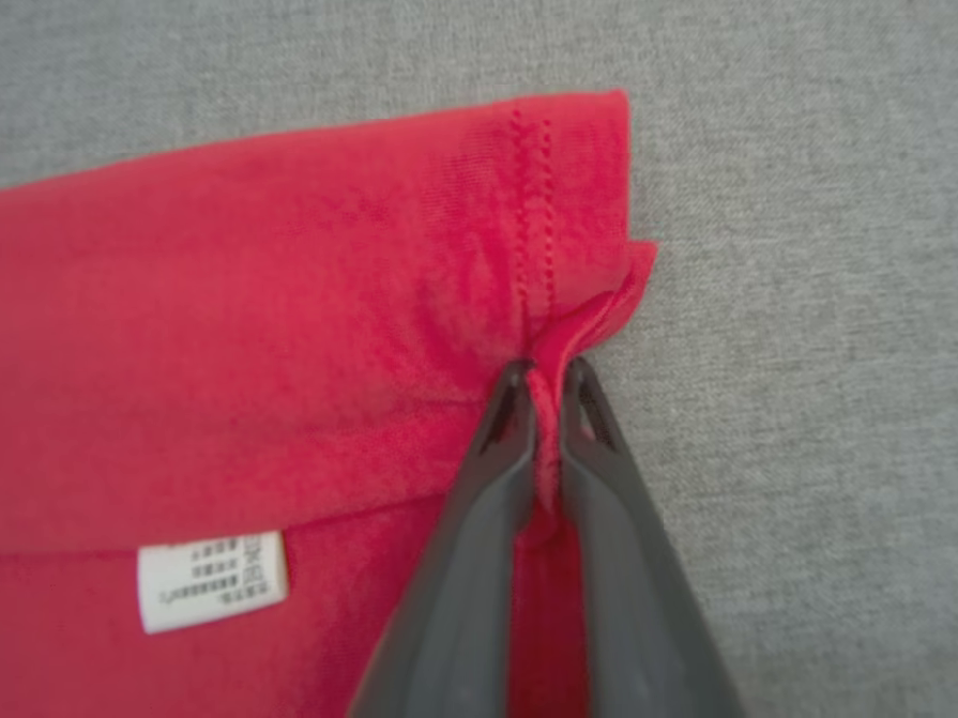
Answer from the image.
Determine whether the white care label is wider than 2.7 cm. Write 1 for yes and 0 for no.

0

